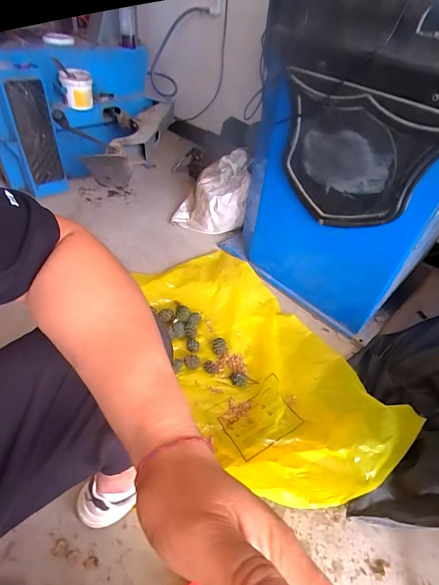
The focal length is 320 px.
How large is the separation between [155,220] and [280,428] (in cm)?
98.6

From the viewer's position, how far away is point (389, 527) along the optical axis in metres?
0.676

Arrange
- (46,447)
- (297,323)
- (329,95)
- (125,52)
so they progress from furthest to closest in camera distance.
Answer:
(125,52)
(297,323)
(329,95)
(46,447)

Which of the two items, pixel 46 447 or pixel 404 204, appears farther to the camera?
pixel 404 204

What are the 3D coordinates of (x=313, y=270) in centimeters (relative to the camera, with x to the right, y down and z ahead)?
(30.9, -7.2, 106.0)

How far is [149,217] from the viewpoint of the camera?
1415mm

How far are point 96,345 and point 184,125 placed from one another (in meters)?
1.894

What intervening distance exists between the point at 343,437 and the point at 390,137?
0.672 meters

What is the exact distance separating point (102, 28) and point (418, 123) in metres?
1.406

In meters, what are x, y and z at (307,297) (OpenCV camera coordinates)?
(0.308, 0.016, 1.127)

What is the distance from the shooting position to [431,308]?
1.188 m

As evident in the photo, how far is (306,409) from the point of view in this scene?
0.844 metres

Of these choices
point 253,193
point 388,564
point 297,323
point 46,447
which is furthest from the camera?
point 253,193

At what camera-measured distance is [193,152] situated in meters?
1.585

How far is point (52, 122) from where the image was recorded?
48.20 inches

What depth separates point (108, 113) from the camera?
138.6 centimetres

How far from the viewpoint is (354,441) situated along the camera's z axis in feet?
2.375

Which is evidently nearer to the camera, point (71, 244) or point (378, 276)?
point (71, 244)

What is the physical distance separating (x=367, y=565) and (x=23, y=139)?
1632 mm

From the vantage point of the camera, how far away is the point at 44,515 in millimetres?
634

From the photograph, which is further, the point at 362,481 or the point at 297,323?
the point at 297,323

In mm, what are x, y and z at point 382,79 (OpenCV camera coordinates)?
(362, -472, 717)

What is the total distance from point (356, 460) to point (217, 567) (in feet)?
2.261
